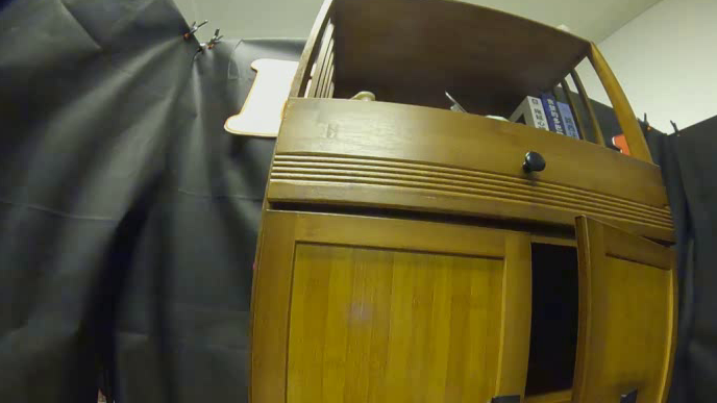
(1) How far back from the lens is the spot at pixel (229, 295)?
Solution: 62.1 cm.
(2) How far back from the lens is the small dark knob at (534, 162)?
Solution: 31.3 cm.
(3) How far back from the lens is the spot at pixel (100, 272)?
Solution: 42.2 cm.
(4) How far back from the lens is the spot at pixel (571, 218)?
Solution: 30.8 cm.
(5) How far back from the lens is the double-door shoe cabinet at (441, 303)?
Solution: 26.9 cm.
